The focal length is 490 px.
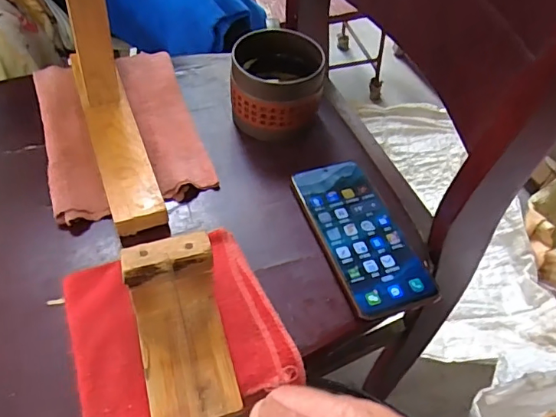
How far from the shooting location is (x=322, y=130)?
53.2 cm

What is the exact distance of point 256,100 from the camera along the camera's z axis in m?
0.489

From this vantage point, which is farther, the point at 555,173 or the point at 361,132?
the point at 555,173

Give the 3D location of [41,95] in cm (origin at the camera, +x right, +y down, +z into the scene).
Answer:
(-26.1, -12.5, 53.9)

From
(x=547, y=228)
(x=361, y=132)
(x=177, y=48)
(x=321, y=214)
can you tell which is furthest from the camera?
(x=547, y=228)

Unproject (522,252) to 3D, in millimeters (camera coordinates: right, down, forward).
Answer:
(446, 80, 890)

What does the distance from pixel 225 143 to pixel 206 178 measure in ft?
0.213

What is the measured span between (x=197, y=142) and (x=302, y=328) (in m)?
0.231

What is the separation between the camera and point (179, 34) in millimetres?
668

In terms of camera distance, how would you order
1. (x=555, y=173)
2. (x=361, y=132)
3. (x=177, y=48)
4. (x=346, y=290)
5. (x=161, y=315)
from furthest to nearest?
(x=555, y=173), (x=177, y=48), (x=361, y=132), (x=346, y=290), (x=161, y=315)

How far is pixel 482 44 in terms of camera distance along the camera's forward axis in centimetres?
35.5

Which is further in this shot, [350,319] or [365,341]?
[365,341]

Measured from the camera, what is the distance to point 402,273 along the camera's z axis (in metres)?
0.419

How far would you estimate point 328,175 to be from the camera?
0.482 m

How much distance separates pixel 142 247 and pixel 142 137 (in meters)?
0.198

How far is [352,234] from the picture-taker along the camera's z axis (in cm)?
44.2

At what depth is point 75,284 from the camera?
396mm

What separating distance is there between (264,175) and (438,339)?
1.449 feet

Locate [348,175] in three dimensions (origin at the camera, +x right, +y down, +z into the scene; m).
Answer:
(0.070, -0.032, 0.484)

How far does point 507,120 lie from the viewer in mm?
335

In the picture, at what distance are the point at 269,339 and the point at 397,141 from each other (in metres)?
0.769

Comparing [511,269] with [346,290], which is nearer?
[346,290]

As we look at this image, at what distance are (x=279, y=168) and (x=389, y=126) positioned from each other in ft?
2.093
